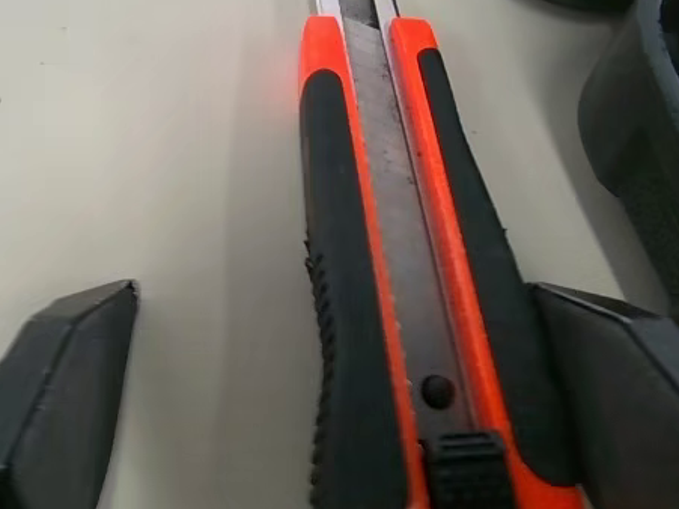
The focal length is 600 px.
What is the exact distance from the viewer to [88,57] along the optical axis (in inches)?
4.79

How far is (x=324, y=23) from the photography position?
11.8 centimetres

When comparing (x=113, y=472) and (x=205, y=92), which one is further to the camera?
(x=205, y=92)

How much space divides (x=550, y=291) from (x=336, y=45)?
6.0cm

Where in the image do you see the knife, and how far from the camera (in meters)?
(399, 315), 0.093 meters

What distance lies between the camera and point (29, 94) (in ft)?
0.381

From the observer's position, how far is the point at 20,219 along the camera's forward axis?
105 mm

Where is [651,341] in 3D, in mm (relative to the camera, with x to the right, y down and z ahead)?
(37, 10, 74)

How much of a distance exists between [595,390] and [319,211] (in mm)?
47

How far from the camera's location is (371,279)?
90mm

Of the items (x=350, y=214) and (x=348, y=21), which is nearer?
(x=350, y=214)

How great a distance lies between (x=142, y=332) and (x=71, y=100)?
0.052m

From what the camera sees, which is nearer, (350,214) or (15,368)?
(15,368)

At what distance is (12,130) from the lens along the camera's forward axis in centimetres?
11.2

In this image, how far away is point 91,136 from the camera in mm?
114

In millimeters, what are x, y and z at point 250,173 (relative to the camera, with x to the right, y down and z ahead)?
(-17, -15, 114)

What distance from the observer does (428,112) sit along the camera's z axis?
0.110 metres

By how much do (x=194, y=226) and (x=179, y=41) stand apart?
4.5 centimetres
